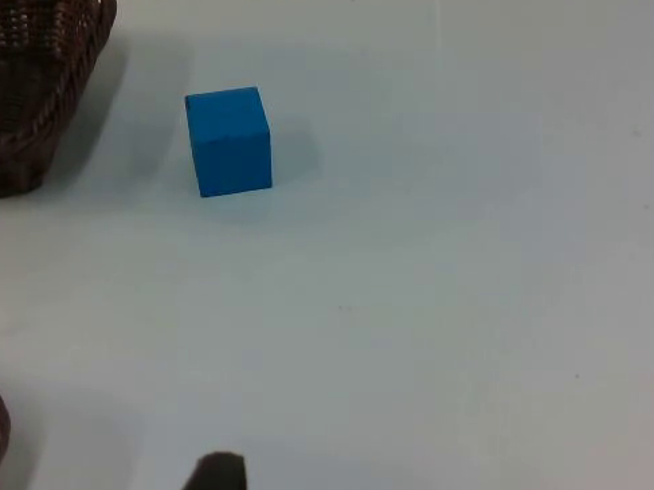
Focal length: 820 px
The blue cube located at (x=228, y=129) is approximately 5 centimeters in width.
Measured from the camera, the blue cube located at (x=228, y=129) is 52 centimeters away.
